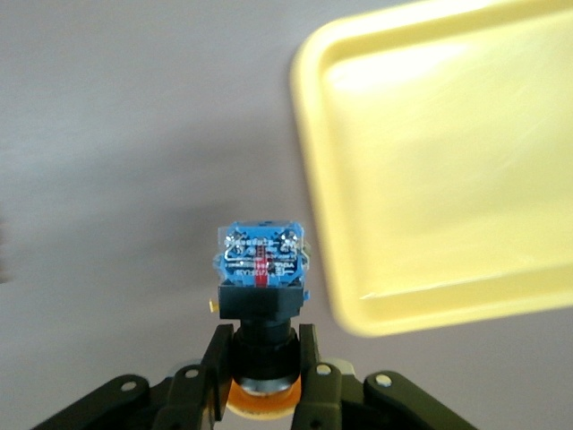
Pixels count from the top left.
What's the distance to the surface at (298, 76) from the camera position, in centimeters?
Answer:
25.3
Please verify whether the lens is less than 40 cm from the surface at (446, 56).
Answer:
Yes
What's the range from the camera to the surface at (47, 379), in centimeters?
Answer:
37.0
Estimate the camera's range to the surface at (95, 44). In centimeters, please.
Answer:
26.8
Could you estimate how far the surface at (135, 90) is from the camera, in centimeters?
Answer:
27.8
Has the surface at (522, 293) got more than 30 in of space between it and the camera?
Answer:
No
